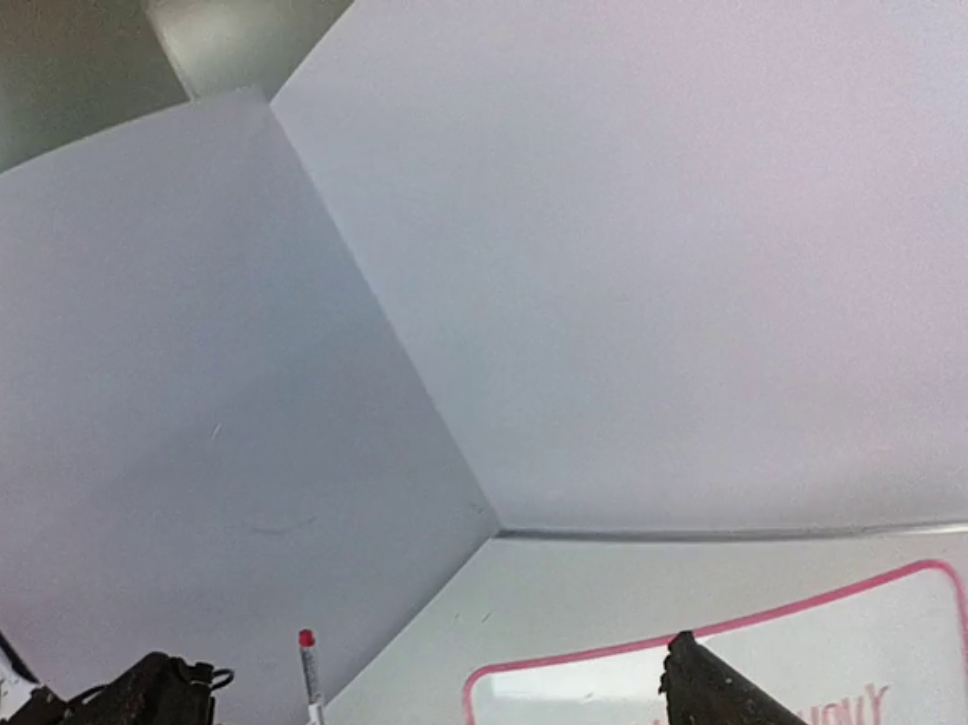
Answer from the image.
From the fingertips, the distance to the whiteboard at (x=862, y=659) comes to 31cm.
